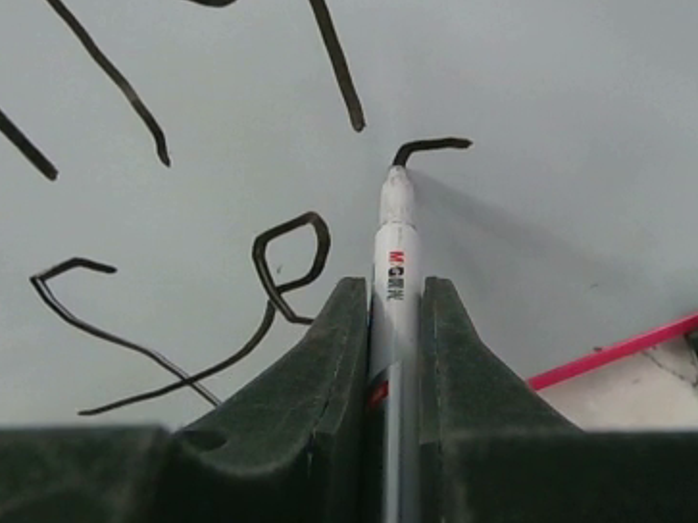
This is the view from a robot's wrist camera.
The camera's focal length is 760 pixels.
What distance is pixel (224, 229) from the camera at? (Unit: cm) 20.1cm.
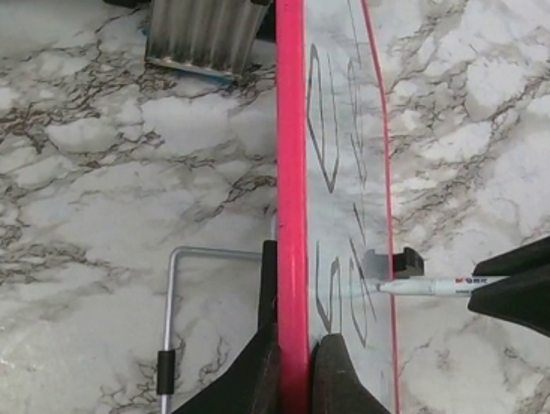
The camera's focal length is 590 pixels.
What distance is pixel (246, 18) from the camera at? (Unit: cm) 37.5cm.
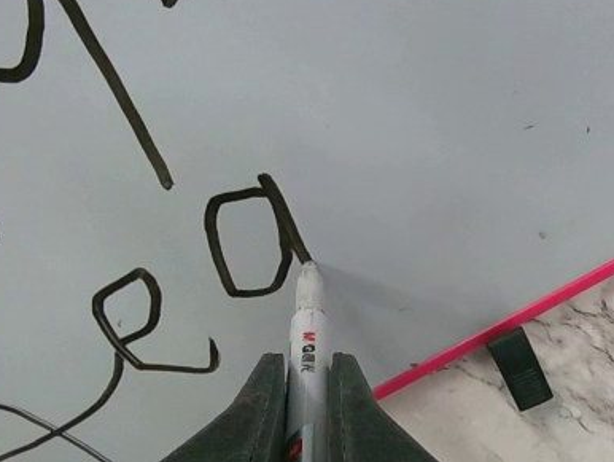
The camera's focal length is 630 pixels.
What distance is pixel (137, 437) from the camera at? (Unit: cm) 22.2cm.
